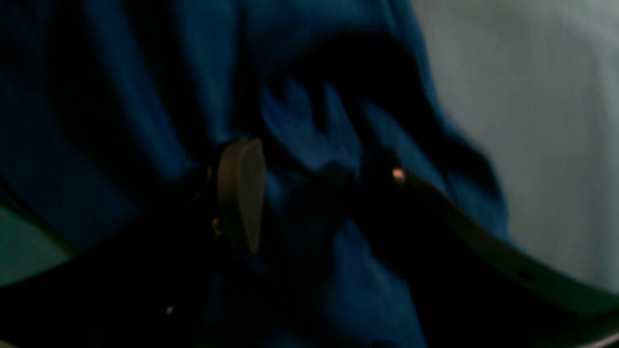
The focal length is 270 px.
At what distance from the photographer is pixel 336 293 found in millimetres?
115

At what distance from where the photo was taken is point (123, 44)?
0.417ft

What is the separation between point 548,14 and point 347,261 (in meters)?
0.20

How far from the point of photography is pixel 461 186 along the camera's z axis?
0.474ft

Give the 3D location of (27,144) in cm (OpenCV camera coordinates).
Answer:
(-13.3, -1.4, 12.2)

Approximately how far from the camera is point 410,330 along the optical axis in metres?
0.12

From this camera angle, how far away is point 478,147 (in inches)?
5.96

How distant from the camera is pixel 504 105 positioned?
0.16 meters

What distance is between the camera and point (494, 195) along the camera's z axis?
14.6 cm

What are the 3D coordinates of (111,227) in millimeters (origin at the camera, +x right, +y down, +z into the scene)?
(-93, 25, 124)

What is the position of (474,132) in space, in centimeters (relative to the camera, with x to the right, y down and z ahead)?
(9.5, -2.4, 15.2)

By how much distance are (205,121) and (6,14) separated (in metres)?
0.10

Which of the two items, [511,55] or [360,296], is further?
[511,55]

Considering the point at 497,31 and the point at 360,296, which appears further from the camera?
the point at 497,31

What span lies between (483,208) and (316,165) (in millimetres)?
99

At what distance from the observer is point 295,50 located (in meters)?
0.12

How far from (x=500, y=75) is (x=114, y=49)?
0.691 feet

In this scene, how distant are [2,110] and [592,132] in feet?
1.03

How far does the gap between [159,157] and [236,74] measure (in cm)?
5.0

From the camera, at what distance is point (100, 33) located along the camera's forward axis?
0.409 ft
